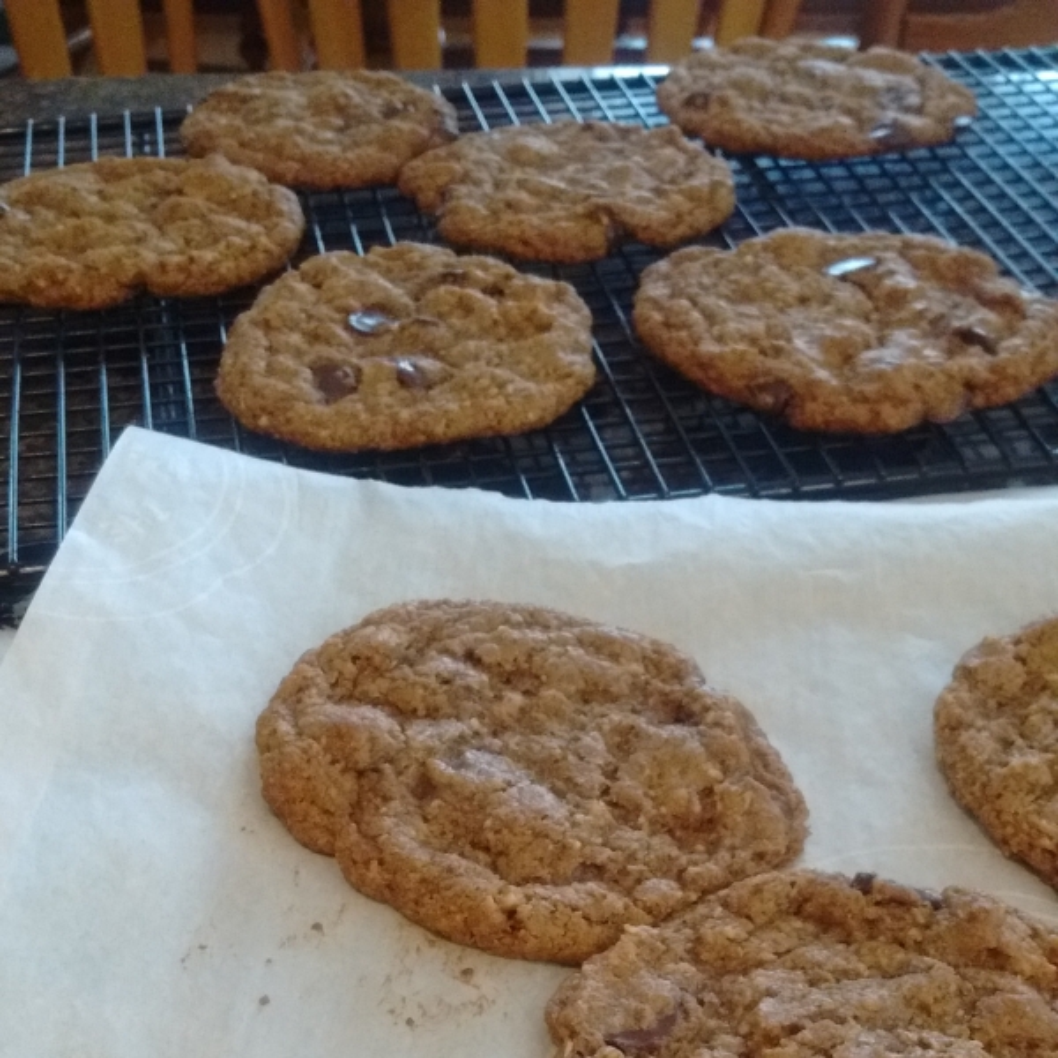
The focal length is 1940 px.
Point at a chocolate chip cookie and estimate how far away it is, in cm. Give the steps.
Location: (522, 776)
Edge pixels: (258, 729), (803, 824)
Size in pixels = sqrt((803 - 258)^2 + (824 - 729)^2) = 553 px
True size: about 9.0 cm
Distance = focal length * true size / size in pixels = 1940 * 9.0 / 553 = 31.6 cm
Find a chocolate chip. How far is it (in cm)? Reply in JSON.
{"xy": [642, 1035], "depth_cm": 28.0}
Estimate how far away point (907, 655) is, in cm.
34.3
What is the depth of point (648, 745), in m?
0.321
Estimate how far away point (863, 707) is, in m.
0.333
